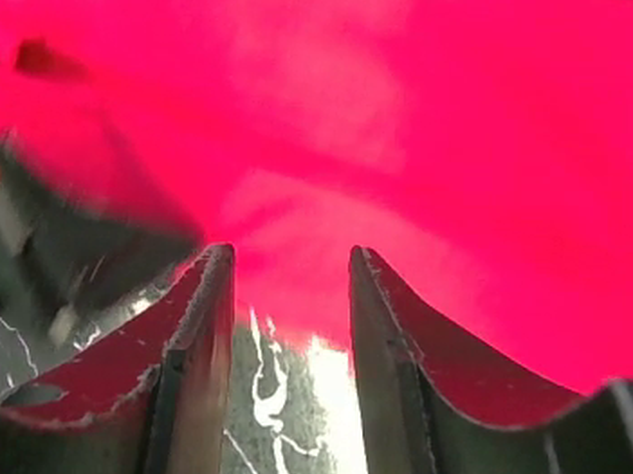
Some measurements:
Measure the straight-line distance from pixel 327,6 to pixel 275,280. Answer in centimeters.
Around 14.7 cm, point to point.
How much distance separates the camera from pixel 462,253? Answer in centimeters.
Looks like 34.9 cm.
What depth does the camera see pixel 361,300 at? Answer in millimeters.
Approximately 125 mm.
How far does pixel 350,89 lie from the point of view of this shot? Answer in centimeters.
I'd say 36.2 cm.
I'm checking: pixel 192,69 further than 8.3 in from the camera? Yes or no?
Yes
